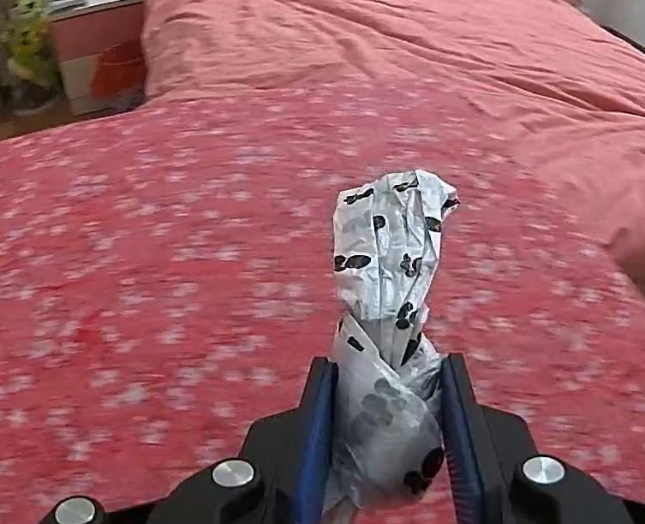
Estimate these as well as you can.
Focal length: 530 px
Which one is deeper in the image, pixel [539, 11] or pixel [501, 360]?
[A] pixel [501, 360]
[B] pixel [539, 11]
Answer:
B
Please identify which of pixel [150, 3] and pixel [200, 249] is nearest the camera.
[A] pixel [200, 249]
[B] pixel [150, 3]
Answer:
A
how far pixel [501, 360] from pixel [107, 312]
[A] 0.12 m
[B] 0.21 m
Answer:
B
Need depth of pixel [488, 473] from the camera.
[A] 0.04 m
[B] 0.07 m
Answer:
B
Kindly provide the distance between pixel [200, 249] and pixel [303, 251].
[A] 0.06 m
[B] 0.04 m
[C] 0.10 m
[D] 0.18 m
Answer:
A
